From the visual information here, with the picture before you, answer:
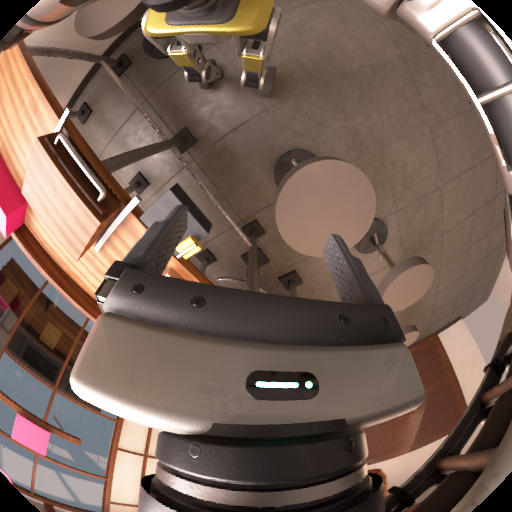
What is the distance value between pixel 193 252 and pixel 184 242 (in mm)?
34

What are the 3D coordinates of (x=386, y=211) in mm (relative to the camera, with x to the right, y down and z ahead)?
(1115, -380, 1446)

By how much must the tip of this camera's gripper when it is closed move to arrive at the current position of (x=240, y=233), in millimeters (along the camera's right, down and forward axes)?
(-103, -126, 1143)

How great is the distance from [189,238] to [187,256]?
5.4 centimetres

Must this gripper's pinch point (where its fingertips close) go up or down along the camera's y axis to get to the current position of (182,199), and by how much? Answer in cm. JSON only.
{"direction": "up", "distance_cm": 10.7}

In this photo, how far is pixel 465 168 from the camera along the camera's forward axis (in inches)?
42.20

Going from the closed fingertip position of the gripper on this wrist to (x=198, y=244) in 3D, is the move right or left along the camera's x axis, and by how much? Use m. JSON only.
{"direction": "left", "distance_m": 0.138}

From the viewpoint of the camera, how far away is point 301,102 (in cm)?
100.8

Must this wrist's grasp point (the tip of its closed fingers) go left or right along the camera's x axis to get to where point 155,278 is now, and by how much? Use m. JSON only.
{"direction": "left", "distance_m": 0.037}

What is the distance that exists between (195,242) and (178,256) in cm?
6.0

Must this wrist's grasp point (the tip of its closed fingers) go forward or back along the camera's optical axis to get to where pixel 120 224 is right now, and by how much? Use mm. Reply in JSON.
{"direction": "forward", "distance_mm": 343}

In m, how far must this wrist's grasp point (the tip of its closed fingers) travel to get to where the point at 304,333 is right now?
0.104

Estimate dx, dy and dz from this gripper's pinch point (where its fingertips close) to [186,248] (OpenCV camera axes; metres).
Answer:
(-0.166, 0.002, 0.301)

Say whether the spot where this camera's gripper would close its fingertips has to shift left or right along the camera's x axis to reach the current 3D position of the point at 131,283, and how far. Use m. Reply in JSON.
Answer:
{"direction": "left", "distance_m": 0.044}

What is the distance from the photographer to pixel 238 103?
3.358ft

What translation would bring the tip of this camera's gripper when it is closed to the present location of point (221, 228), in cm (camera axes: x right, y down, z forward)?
(-27.8, -20.0, 143.1)

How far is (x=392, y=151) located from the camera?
3.740 ft

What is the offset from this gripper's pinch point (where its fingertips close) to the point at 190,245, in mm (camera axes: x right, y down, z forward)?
(-154, -4, 297)

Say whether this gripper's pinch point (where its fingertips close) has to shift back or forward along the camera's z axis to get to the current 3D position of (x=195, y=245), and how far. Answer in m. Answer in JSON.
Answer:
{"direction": "forward", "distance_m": 0.291}

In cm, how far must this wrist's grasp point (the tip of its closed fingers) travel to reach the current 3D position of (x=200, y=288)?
9.5
